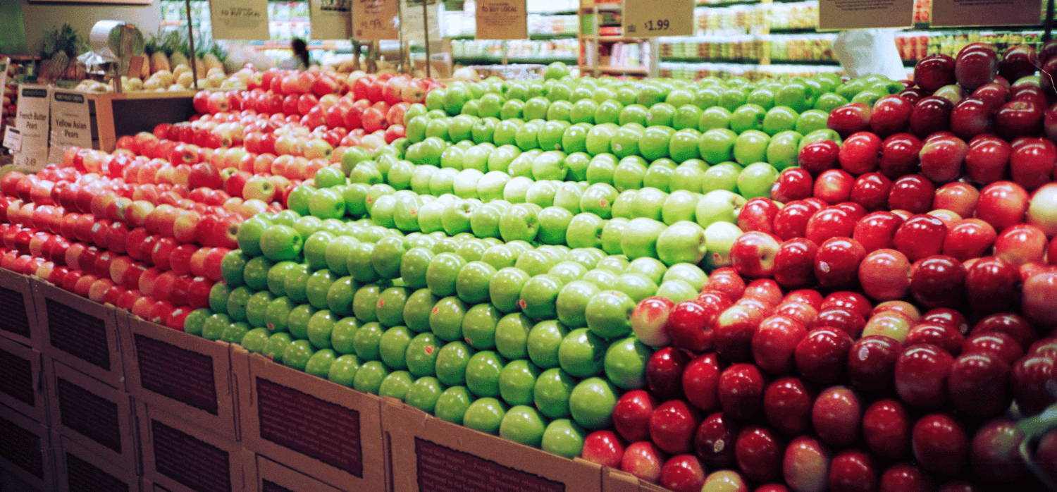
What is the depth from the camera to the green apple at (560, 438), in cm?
176.9
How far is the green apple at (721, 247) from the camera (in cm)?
189.0
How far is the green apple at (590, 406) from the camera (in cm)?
174.0
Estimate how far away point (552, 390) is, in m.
1.805
